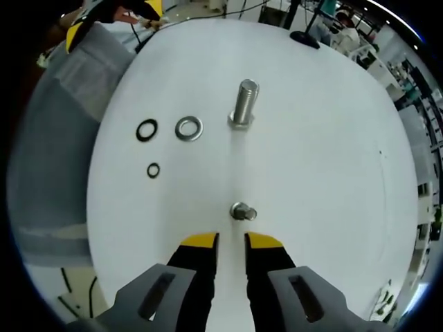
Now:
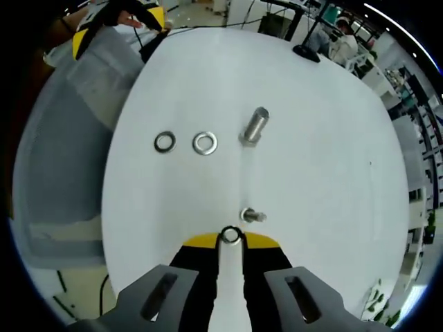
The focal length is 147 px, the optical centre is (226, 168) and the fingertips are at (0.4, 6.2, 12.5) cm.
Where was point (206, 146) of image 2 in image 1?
[191, 132]
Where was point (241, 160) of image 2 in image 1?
[230, 147]
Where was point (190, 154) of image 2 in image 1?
[173, 141]
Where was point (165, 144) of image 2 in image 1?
[147, 132]
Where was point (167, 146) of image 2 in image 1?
[149, 134]
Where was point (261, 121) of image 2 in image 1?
[249, 96]
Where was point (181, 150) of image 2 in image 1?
[164, 137]
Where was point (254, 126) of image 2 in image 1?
[243, 105]
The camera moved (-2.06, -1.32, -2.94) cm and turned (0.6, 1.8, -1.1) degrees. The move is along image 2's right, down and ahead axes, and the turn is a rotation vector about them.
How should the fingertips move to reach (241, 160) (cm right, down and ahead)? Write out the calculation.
Match in image 1: (230, 147)
Lens distortion: small
Without the rotation = (230, 147) rotated by (-0.6, -1.8, 1.1) degrees = (226, 149)
Parallax in x = 226 - 241 = -15 px
Pixels from centre = 226 - 226 = 0 px
Depth = (focal length * move right - pixels from centre * move ahead) / parallax = (147 * (-2.06) - 0 * (-2.94)) / (-15) = (-302.82 - 0) / (-15) = -302.82 / (-15) = 20.2 cm
Right of the camera = (x - centre x) * depth / focal length = (241 - 226) * 20.2 / 147 = 2.1 cm
Down from the camera = (y - centre y) * depth / focal length = (160 - 168) * 20.2 / 147 = -1.1 cm
From the fingertips = (right, down, depth) - fingertips = (2.1, -1.1, 20.2) - (0.4, 6.2, 12.5) = (1.7, -7.3, 7.7) cm
Between the fingers? no
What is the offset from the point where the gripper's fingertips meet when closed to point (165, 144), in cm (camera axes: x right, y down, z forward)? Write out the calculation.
Match in image 1: (147, 132)
Lens distortion: too large to triangulate
Estimated depth: about 19.9 cm
Right of the camera: about -9.0 cm
Down from the camera: about -3.5 cm
From the fingertips = (right, down, depth) - fingertips = (-9.0, -3.5, 19.9) - (0.4, 6.2, 12.5) = (-9.4, -9.7, 7.4) cm
Between the fingers? no
